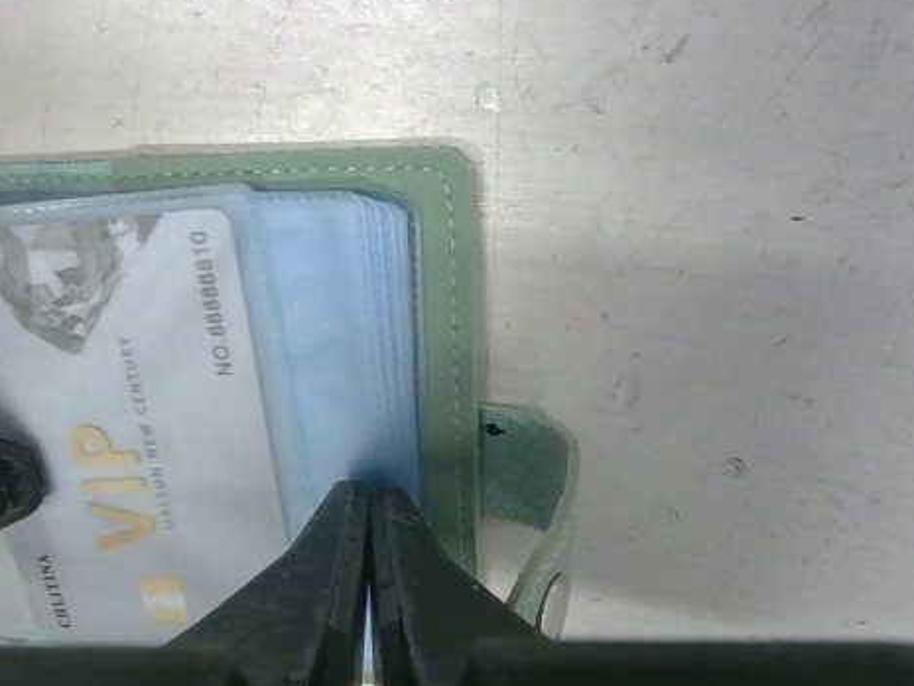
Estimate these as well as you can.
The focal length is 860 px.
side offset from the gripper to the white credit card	46 millimetres left
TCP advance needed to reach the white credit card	20 millimetres
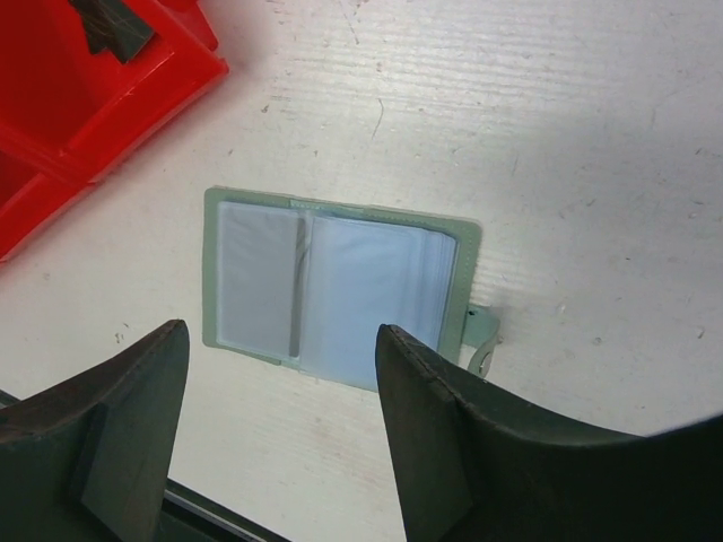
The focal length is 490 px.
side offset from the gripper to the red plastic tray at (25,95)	147 millimetres left
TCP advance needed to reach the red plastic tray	173 millimetres
